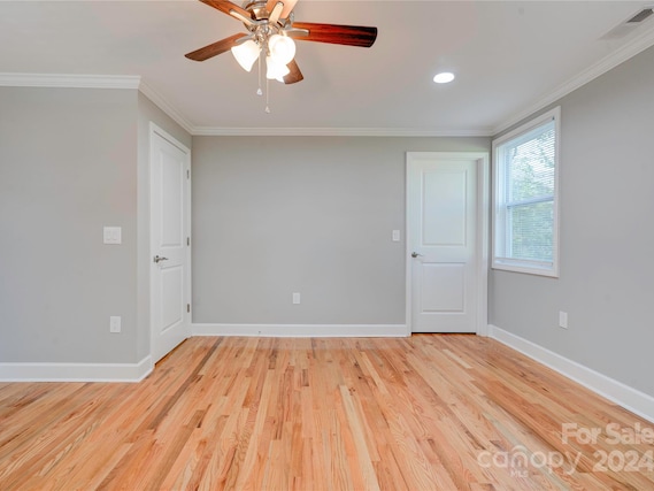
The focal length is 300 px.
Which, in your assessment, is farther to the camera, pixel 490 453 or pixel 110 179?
pixel 110 179

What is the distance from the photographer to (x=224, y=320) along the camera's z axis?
11.2 feet

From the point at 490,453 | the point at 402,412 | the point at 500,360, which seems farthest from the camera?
the point at 500,360

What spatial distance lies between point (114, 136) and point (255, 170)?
141 centimetres

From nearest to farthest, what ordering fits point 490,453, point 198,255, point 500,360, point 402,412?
1. point 490,453
2. point 402,412
3. point 500,360
4. point 198,255

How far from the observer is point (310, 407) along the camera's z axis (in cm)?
196

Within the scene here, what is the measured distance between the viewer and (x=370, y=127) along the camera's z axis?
3.36 metres

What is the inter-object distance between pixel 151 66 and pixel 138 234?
1238mm

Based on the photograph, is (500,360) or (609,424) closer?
(609,424)

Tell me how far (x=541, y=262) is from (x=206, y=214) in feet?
11.2

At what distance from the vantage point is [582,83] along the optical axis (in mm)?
2399

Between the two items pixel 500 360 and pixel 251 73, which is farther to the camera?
pixel 500 360

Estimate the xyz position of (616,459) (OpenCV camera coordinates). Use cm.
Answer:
(143, 106, 159)

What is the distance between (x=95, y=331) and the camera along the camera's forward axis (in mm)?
2288

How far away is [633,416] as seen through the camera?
1.95 meters

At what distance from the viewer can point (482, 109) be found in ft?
9.80

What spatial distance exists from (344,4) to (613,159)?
2.06m

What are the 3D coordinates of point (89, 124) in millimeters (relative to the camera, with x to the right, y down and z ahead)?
(-1862, -941, 2274)

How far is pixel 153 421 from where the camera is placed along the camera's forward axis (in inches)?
70.2

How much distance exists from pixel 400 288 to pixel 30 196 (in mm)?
3482

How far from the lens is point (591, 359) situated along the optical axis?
91.6 inches

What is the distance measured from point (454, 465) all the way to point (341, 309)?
2047 mm

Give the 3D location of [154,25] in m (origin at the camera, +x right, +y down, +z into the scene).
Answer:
(-1.01, -1.28, 1.72)
